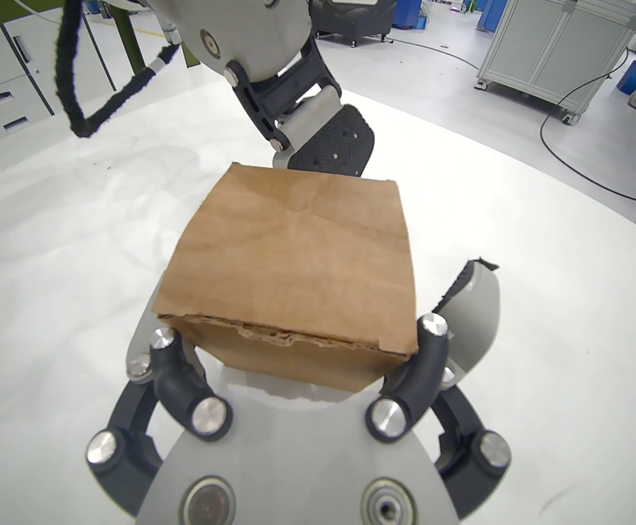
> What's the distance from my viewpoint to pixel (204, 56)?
4.2 in
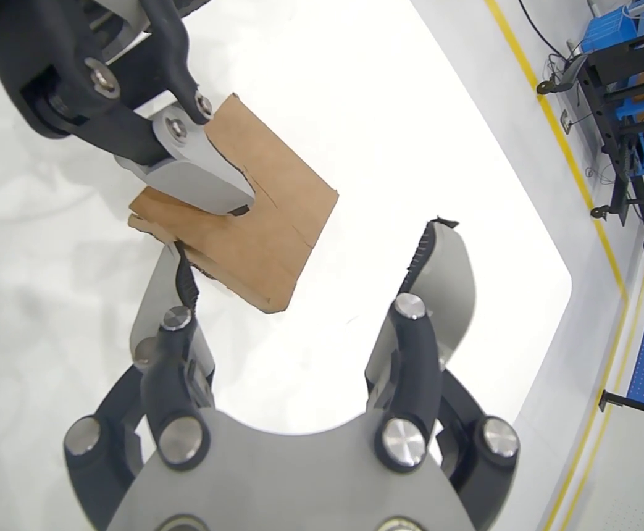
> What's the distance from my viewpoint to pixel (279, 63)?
8.9 in
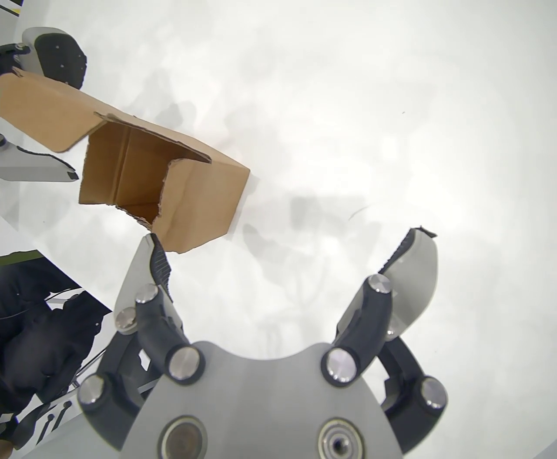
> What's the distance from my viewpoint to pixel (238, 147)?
8.9 in
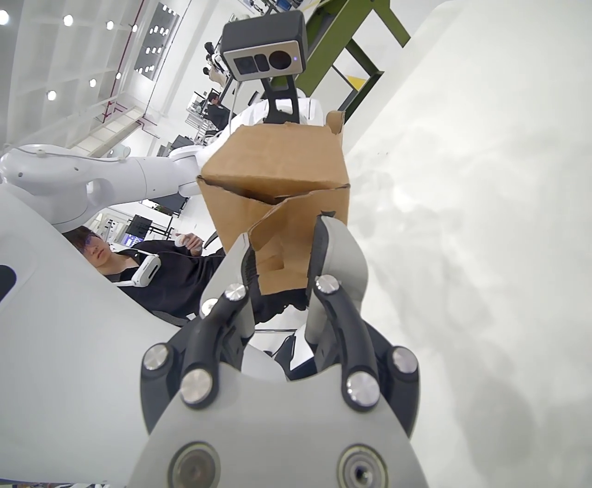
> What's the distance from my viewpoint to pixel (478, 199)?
11.1 in
